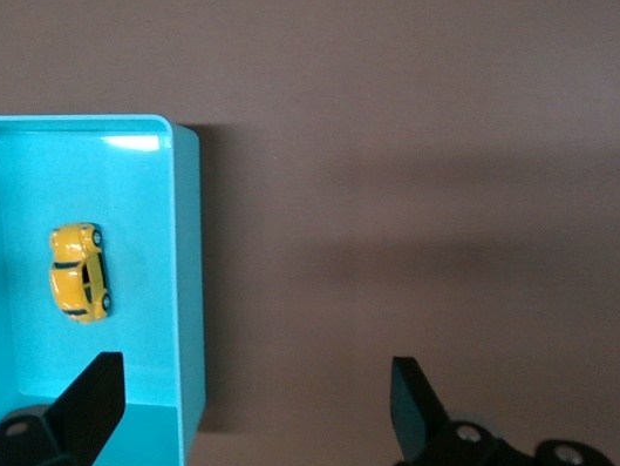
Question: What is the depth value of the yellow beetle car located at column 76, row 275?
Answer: 0.448 m

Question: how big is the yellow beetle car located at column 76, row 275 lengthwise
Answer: 0.102 m

